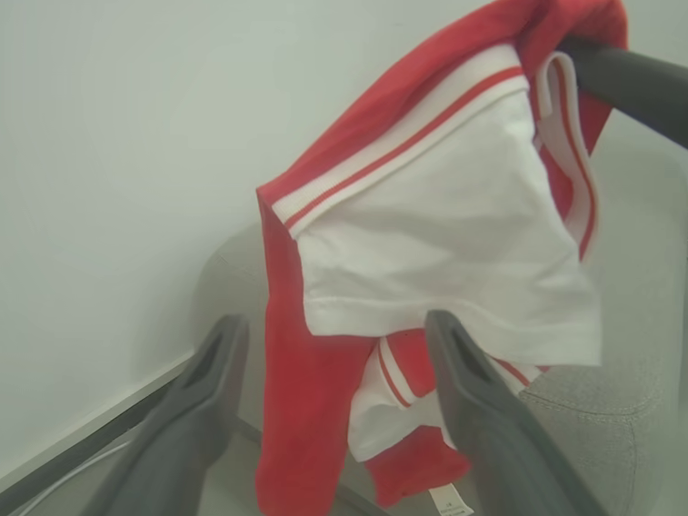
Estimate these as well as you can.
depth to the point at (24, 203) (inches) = 20
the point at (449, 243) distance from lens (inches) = 7
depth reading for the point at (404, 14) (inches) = 40
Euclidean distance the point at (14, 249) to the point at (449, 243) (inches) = 21
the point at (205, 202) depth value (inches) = 29
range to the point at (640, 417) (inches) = 14
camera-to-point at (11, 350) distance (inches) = 21
